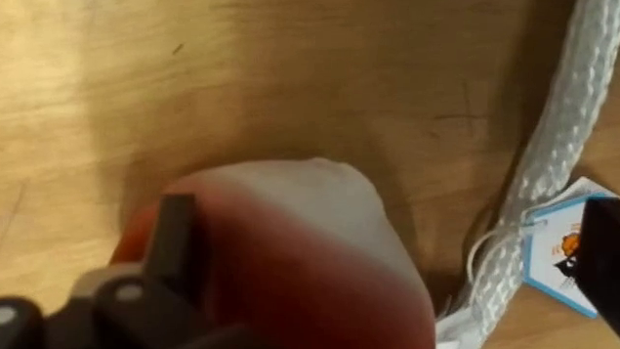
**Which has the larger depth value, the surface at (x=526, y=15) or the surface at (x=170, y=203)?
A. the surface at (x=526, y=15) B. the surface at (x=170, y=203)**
A

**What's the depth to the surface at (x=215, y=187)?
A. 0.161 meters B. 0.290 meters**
A

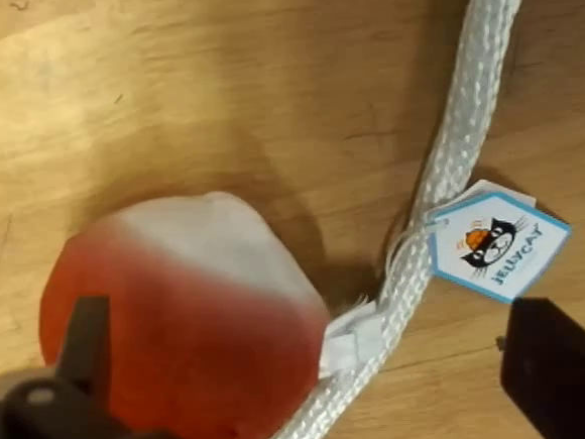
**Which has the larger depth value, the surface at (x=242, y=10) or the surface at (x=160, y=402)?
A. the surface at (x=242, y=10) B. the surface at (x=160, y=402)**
A

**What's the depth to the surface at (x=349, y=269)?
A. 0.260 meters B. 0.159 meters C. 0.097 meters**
A

